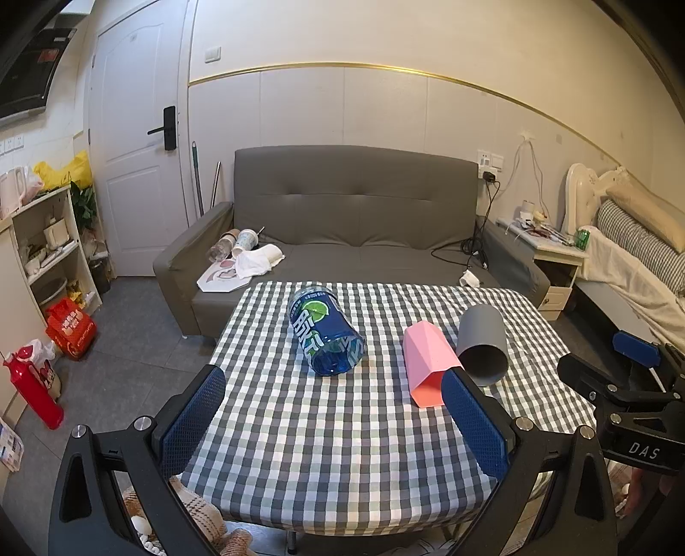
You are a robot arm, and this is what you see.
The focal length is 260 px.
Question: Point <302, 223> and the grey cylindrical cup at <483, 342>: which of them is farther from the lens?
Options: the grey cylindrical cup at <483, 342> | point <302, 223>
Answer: point <302, 223>

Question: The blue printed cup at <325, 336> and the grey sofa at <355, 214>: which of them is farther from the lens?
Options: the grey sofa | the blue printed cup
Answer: the grey sofa

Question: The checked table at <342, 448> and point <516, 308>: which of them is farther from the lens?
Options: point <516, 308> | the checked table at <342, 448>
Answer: point <516, 308>

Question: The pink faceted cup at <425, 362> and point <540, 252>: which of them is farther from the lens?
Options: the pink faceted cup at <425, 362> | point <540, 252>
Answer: point <540, 252>

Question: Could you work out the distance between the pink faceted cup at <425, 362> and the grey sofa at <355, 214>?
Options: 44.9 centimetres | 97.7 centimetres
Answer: 97.7 centimetres

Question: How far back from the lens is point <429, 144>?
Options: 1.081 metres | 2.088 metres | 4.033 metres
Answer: 1.081 metres

